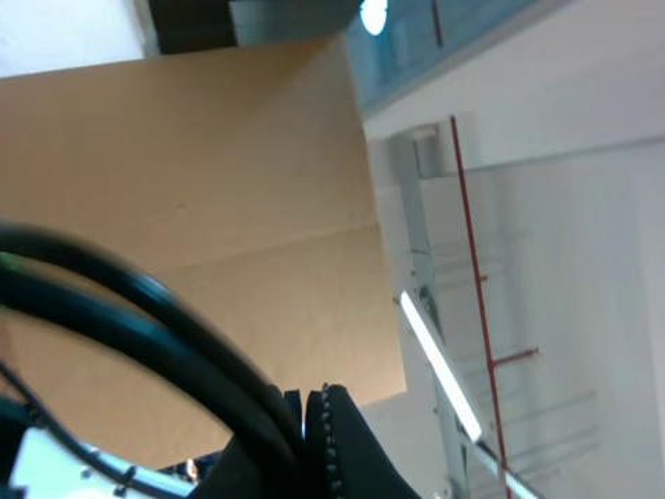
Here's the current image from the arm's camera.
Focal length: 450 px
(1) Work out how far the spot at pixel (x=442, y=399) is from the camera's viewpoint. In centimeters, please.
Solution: 377.7 cm
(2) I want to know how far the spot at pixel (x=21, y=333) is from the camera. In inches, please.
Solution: 32.4 in
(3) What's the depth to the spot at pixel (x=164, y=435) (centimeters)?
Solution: 91.9 cm
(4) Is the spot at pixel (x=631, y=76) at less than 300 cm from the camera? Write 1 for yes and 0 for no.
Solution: 1
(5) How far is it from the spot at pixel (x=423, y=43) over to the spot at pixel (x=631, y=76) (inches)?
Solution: 66.1 in
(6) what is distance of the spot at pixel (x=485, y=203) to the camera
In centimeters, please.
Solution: 344.4 cm
